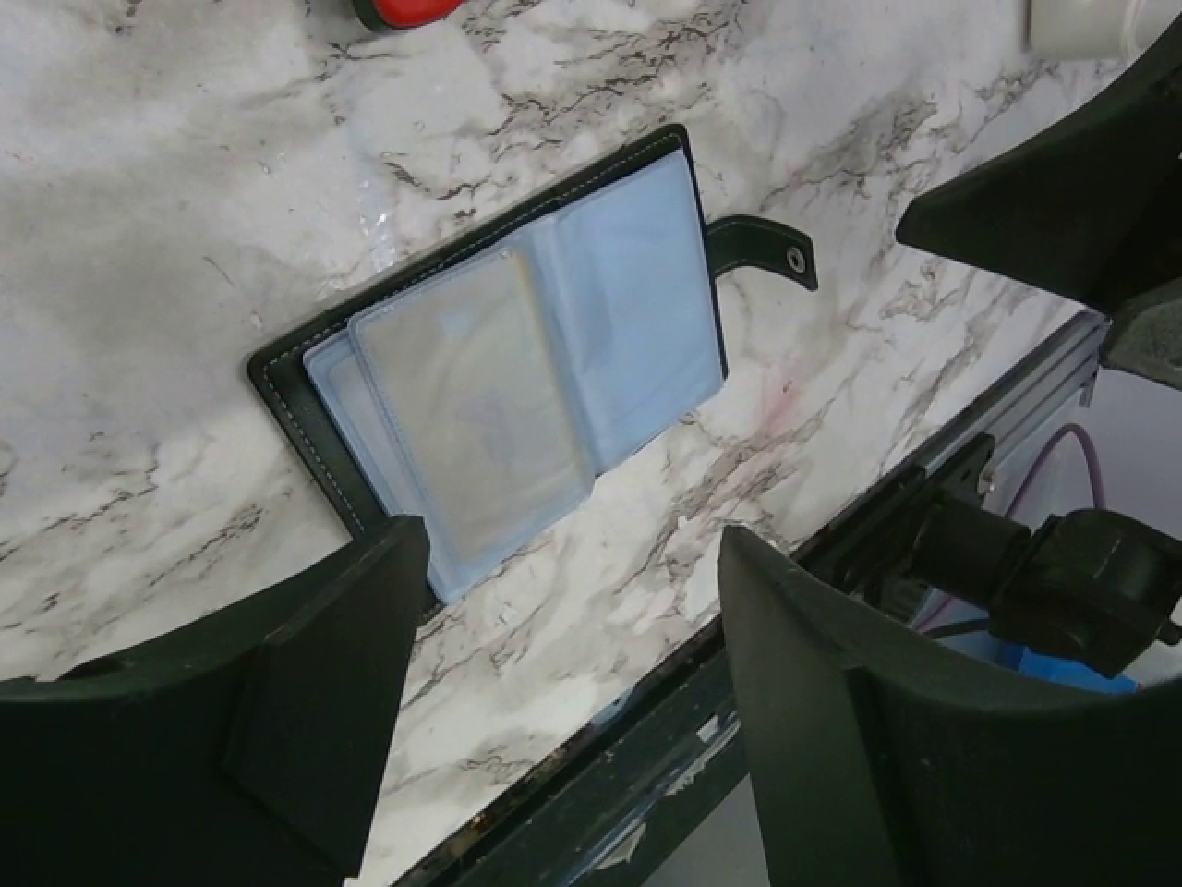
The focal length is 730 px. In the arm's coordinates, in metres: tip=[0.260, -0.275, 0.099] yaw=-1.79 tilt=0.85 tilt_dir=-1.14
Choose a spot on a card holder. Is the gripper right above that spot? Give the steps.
Card holder: at (470, 392)
Where the gripper would land: (393, 443)
Gap right in the image: about 0.026 m
Gap up in the image: about 0.009 m
Image right, in the arm's axes = (cos(yaw), sin(yaw)) = (cos(-1.79), sin(-1.79)) = (-0.217, -0.976)
Image up, in the arm's axes = (-sin(yaw), cos(yaw)) = (0.976, -0.217)
Move = gap right * image right + gap up * image up = 0.026 * (-0.217, -0.976) + 0.009 * (0.976, -0.217) = (0.003, -0.027) m
Goal = tip + move = (0.260, -0.275) + (0.003, -0.027) = (0.263, -0.302) m
Distance to move = sqrt(0.003^2 + (-0.027)^2) = 0.027 m
Lined up (within 0.02 m)? 0.027 >= 0.02, so no
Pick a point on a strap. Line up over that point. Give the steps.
Strap: at (741, 241)
Where the gripper would land: (393, 443)
Gap right in the image: about 0.149 m
Gap up in the image: about 0.041 m
Image right, in the arm's axes = (cos(yaw), sin(yaw)) = (cos(-1.79), sin(-1.79)) = (-0.217, -0.976)
Image up, in the arm's axes = (-sin(yaw), cos(yaw)) = (0.976, -0.217)
Move = gap right * image right + gap up * image up = 0.149 * (-0.217, -0.976) + 0.041 * (0.976, -0.217) = (0.008, -0.154) m
Goal = tip + move = (0.260, -0.275) + (0.008, -0.154) = (0.268, -0.429) m
Distance to move = sqrt(0.008^2 + (-0.154)^2) = 0.154 m
Lined up already (within 0.02 m)? 0.154 >= 0.02, so no
